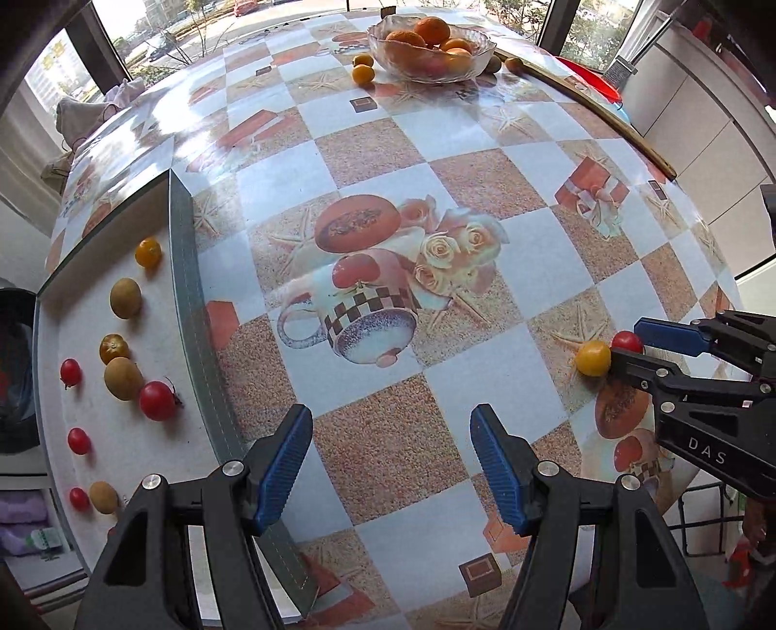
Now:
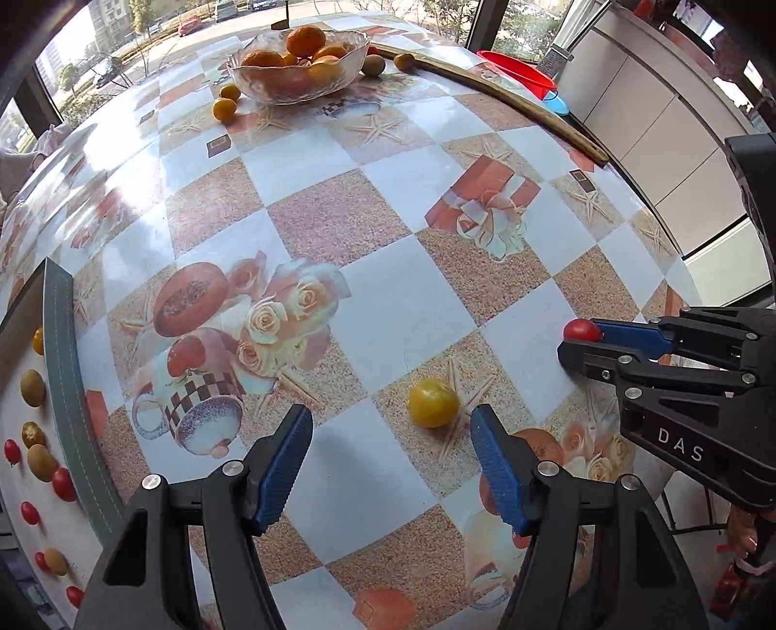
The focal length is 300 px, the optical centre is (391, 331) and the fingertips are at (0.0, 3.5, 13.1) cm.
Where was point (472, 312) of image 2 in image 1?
[591, 272]
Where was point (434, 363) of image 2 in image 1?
[568, 304]
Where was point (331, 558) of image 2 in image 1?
[477, 470]
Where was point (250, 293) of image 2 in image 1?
[423, 226]
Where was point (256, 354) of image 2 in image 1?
[432, 276]
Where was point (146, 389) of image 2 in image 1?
[302, 299]
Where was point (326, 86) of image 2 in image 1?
[460, 75]
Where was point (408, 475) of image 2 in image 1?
[549, 390]
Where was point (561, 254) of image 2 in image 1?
[645, 243]
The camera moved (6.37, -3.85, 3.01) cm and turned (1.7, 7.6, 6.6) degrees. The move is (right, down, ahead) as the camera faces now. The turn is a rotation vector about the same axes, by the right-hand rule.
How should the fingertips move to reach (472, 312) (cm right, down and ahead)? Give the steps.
In image 1: (591, 272)
Lens distortion: too large to triangulate
Estimated depth ≈ 15.4 cm
Right of the camera = (x - centre x) · depth / focal length = (472 - 391) · 15.4 / 300 = 4.2 cm
Down from the camera = (y - centre y) · depth / focal length = (312 - 331) · 15.4 / 300 = -1.0 cm
Offset = (right, down, depth) - fingertips = (4.2, -1.0, 15.4) - (0.0, 3.5, 13.1) = (4.2, -4.5, 2.3) cm
Between the fingers? no
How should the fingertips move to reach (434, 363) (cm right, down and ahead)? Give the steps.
In image 1: (568, 304)
Lens distortion: too large to triangulate
Estimated depth ≈ 14.5 cm
Right of the camera = (x - centre x) · depth / focal length = (434 - 391) · 14.5 / 300 = 2.1 cm
Down from the camera = (y - centre y) · depth / focal length = (363 - 331) · 14.5 / 300 = 1.5 cm
Offset = (right, down, depth) - fingertips = (2.1, 1.5, 14.5) - (0.0, 3.5, 13.1) = (2.1, -2.0, 1.4) cm
Between the fingers? no
